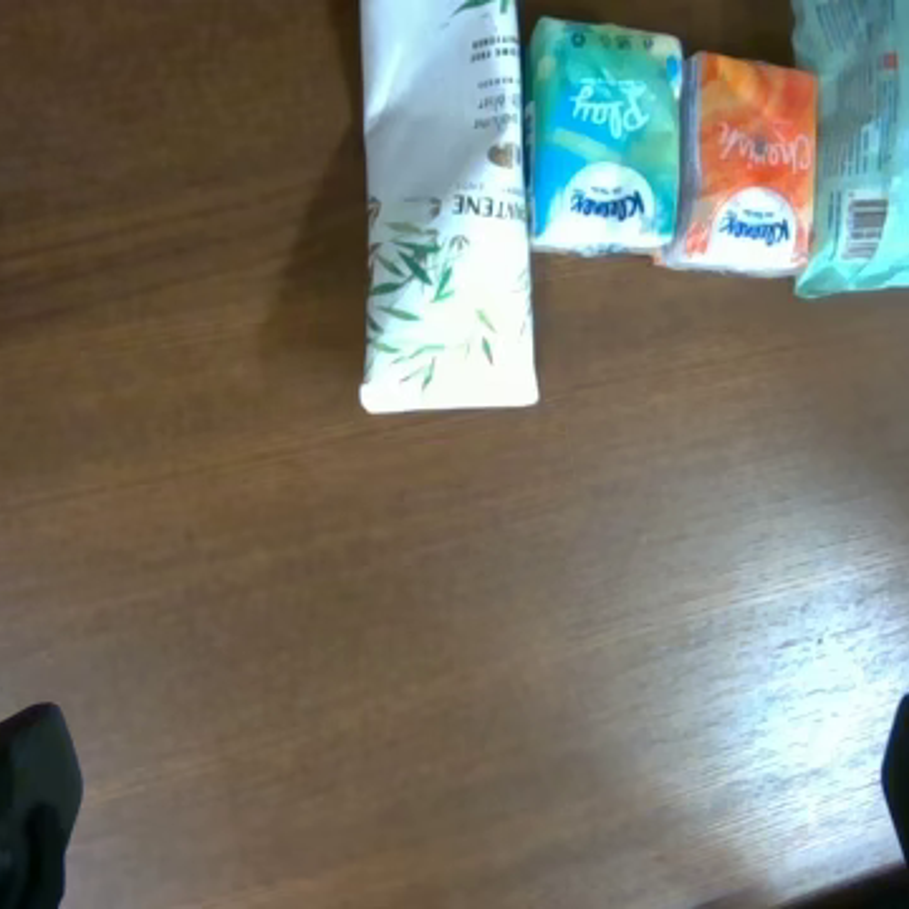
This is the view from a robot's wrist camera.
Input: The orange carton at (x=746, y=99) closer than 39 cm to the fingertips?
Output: Yes
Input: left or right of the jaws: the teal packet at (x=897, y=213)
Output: Right
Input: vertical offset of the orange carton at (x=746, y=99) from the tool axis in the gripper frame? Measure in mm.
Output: Up by 58 mm
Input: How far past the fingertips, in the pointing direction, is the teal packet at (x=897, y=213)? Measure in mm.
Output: 245 mm
